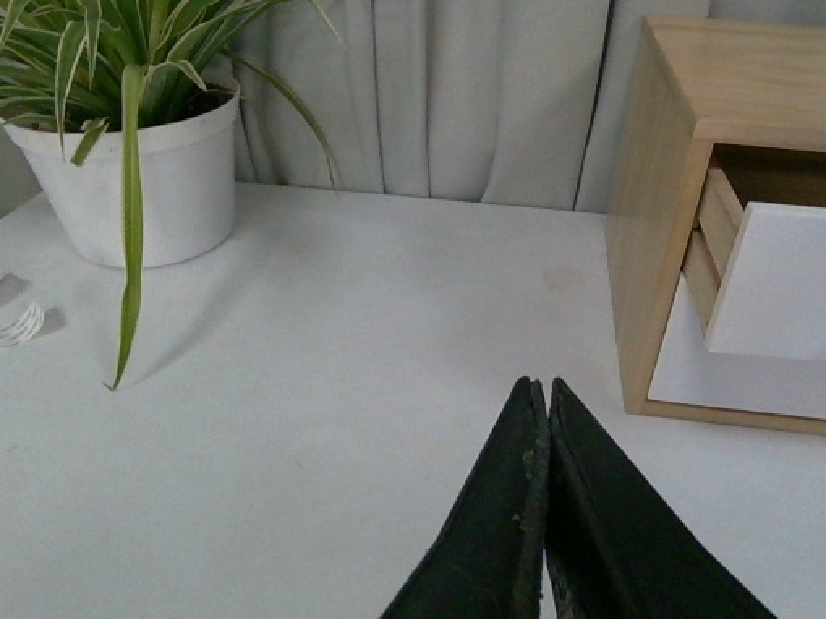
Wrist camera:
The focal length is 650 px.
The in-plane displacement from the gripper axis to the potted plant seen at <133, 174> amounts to 23.7 cm to the left and 8.6 cm down.
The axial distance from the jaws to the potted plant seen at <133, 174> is 33.5 cm.
